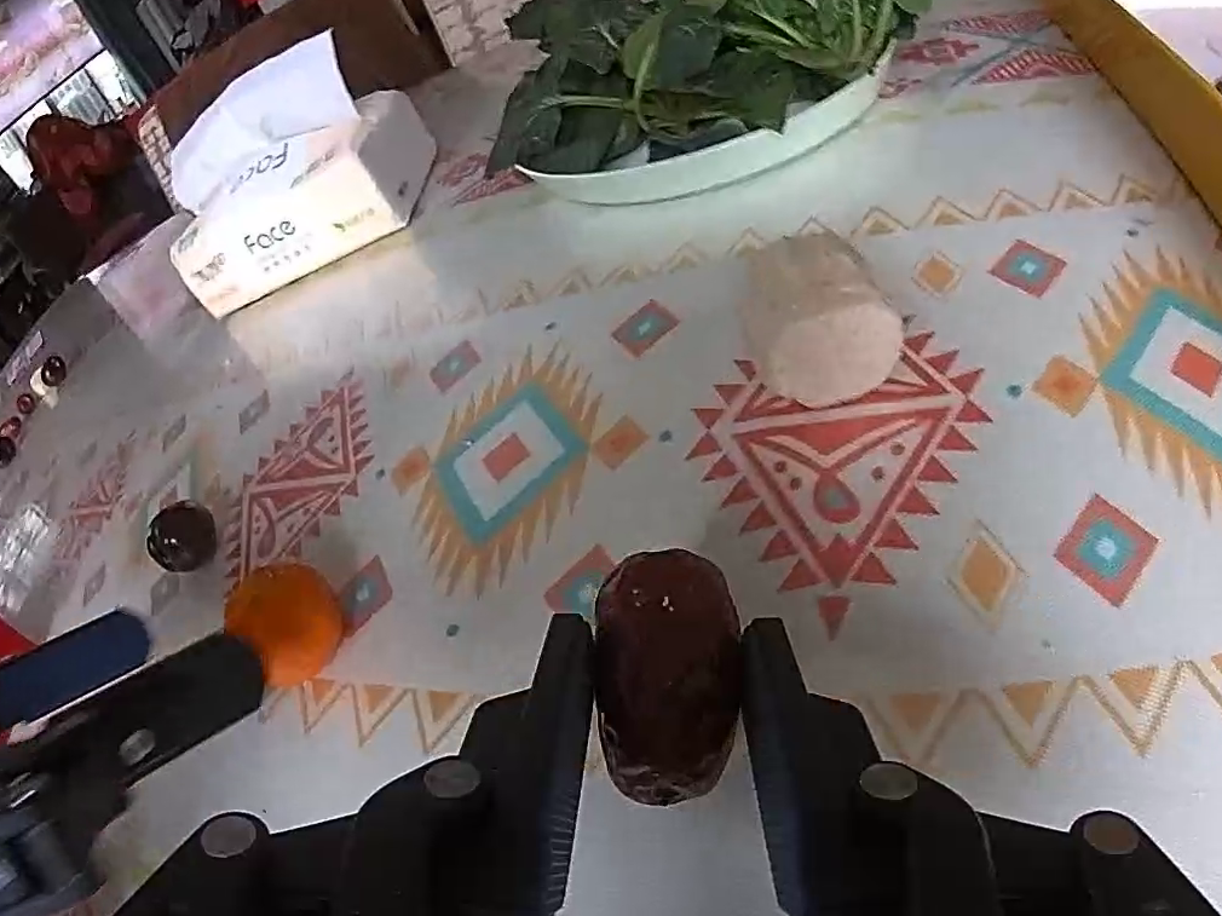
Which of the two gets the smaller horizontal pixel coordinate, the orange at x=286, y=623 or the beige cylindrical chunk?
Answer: the orange
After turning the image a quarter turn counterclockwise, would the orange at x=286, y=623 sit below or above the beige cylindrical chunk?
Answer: below
